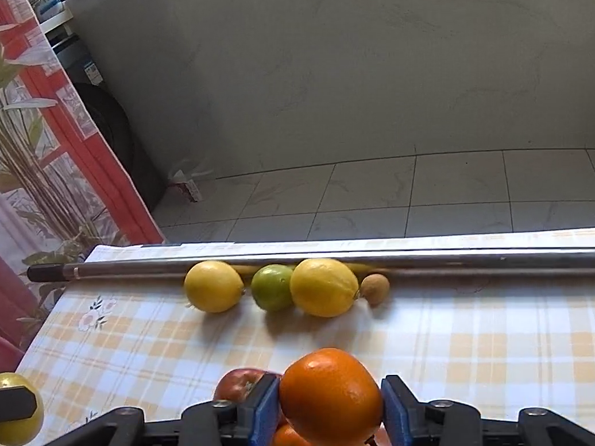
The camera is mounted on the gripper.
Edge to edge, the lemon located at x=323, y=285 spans 2.4 inches.
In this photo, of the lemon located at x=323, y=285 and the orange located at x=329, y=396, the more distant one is the lemon.
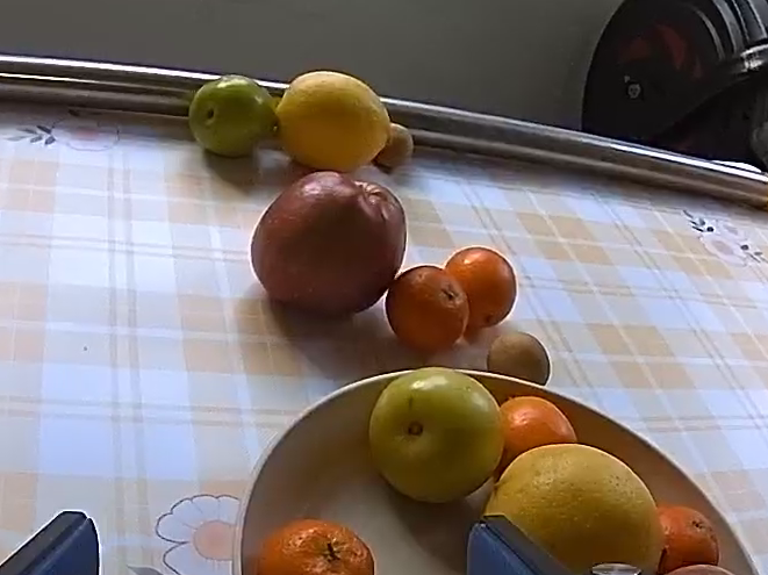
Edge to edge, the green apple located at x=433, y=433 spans 1.8 inches.
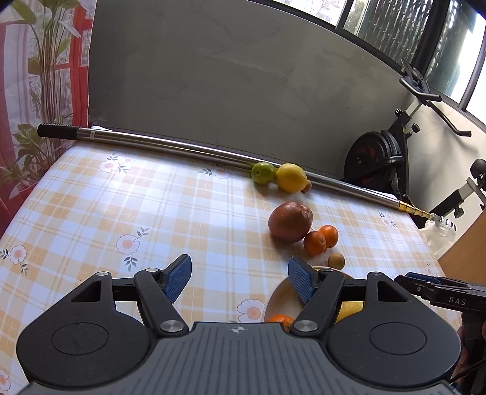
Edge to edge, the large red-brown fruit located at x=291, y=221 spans 2.4 inches.
